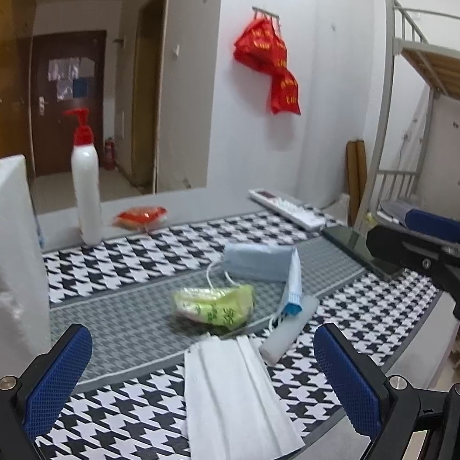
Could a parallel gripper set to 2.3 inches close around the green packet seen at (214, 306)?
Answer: Yes
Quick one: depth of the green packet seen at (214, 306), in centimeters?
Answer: About 25.0 centimeters
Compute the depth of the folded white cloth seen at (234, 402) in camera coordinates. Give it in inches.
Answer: About 7.0 inches
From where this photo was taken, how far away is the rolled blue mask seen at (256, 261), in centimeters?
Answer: About 32.4 centimeters
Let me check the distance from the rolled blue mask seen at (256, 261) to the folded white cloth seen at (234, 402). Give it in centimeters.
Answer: About 18.2 centimeters
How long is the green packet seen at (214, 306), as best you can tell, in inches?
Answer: About 3.0 inches
